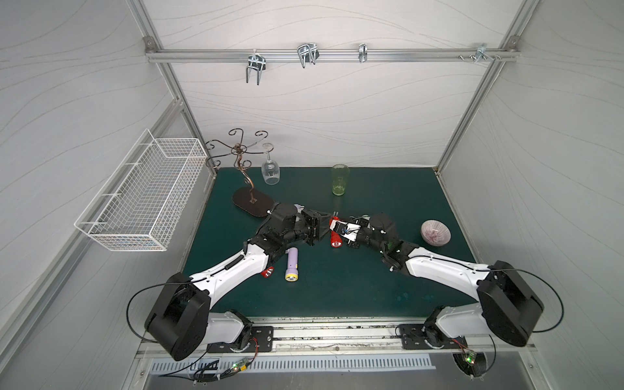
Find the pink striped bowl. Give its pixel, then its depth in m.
(436, 233), 0.984 m
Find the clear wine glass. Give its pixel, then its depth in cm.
(271, 171), 91.4 cm
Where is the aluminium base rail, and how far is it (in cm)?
(296, 337), 76.2 cm
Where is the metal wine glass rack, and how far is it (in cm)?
(255, 202), 108.6 cm
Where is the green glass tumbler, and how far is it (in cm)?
(341, 172), 106.9 cm
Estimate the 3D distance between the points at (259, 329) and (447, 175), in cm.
111.1
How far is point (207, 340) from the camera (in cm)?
51.9
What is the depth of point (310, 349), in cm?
73.7
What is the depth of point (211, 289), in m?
0.450
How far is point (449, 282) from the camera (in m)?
0.526
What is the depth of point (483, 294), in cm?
43.8
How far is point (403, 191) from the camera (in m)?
1.147
